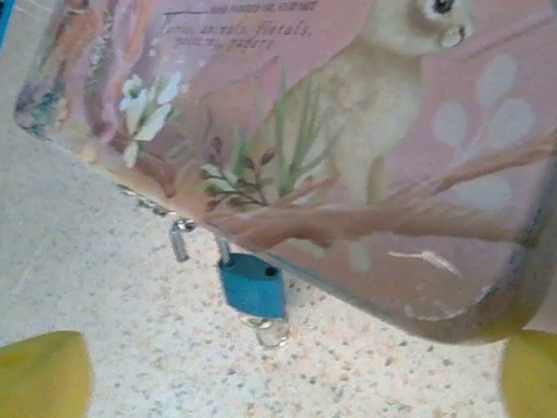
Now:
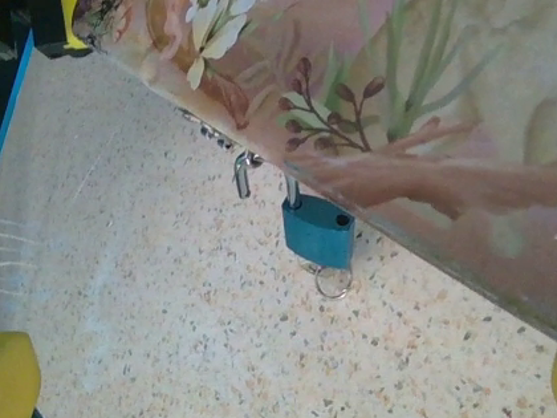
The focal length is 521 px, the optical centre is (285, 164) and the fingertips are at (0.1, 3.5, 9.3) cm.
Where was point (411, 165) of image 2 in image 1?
[296, 212]
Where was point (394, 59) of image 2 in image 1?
[280, 134]
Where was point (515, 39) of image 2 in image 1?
[357, 115]
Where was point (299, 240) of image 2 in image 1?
[237, 296]
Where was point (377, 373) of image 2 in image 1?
[317, 409]
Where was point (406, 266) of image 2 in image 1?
[333, 307]
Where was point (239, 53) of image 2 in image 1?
[166, 135]
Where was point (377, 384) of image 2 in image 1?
out of view
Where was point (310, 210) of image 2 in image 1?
[242, 266]
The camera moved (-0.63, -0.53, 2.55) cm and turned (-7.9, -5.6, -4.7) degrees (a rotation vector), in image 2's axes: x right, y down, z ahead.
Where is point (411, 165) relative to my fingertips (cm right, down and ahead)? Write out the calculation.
Match in image 1: (296, 212)
Lens distortion: small
With the camera's turn undone = (296, 212) rotated by (7.9, 5.6, 4.7) degrees = (346, 143)
Disparity in x = 346 - 411 = -65 px
Pixels from centre = 346 - 285 = 61 px
Depth = (focal length × move right - pixels from centre × move ahead) / disparity = (521 × (-0.63) - 61 × 2.55) / (-65) = (-328.23 - 155.55) / (-65) = -483.78 / (-65) = 7.4 cm
Right of the camera = (x - centre x) × depth / focal length = (411 - 285) × 7.4 / 521 = 1.8 cm
Down from the camera = (y - centre y) × depth / focal length = (165 - 164) × 7.4 / 521 = 0.0 cm
Offset = (right, down, depth) - fingertips = (1.8, 0.0, 7.4) - (0.1, 3.5, 9.3) = (1.7, -3.5, -1.9) cm
If I closed now, would that point be between the fingertips? no
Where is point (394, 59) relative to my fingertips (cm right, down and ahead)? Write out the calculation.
Match in image 1: (280, 134)
Lens distortion: small
With the camera's turn undone = (280, 134) rotated by (7.9, 5.6, 4.7) degrees = (337, 62)
Disparity in x = 337 - 394 = -57 px
Pixels from centre = 337 - 285 = 52 px
Depth = (focal length × move right - pixels from centre × move ahead) / disparity = (521 × (-0.63) - 52 × 2.55) / (-57) = (-328.23 - 132.6) / (-57) = -460.83 / (-57) = 8.1 cm
Right of the camera = (x - centre x) × depth / focal length = (394 - 285) × 8.1 / 521 = 1.7 cm
Down from the camera = (y - centre y) × depth / focal length = (59 - 164) × 8.1 / 521 = -1.6 cm
Offset = (right, down, depth) - fingertips = (1.7, -1.6, 8.1) - (0.1, 3.5, 9.3) = (1.6, -5.1, -1.2) cm
If I closed now, would that point be between the fingertips? no
